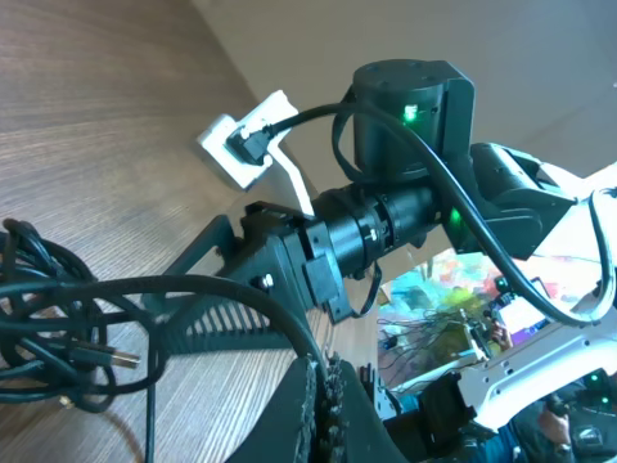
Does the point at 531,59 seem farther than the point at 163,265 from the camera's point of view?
Yes

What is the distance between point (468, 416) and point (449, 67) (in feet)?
1.30

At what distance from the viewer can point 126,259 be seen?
1.171 feet

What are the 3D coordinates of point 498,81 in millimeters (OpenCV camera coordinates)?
(395, -312, 849)

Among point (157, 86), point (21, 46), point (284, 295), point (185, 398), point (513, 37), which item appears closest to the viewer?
point (284, 295)

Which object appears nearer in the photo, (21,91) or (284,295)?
(284,295)

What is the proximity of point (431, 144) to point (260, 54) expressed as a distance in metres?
0.73

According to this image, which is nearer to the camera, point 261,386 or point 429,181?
point 429,181

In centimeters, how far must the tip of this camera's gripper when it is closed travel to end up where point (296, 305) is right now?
12.3

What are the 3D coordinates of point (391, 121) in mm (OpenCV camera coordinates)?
(45, -60, 225)

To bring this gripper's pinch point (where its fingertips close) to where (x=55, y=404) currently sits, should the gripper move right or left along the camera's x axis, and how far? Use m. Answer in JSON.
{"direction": "left", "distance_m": 0.152}

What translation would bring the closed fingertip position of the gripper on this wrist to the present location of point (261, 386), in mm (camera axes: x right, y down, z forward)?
(-50, 124, 332)

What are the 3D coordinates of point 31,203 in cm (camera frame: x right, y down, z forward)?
(-19.7, -2.0, 30.3)

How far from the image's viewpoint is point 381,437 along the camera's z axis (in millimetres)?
60

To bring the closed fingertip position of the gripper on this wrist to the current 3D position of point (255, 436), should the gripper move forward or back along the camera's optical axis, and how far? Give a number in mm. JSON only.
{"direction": "back", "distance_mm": 34}

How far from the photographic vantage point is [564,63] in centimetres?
82.2

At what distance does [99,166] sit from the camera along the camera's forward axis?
38.4cm

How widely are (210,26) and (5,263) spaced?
30.62 inches

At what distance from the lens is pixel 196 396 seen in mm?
344

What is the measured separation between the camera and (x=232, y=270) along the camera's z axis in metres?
0.21

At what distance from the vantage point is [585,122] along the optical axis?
2.811 ft

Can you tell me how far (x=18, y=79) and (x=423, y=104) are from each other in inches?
13.11

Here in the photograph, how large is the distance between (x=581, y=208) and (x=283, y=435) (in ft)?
0.96

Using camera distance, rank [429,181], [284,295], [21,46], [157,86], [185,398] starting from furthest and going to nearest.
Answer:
[157,86] → [21,46] → [185,398] → [429,181] → [284,295]

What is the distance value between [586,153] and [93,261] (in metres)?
0.97

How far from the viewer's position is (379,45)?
0.85 metres

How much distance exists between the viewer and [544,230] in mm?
270
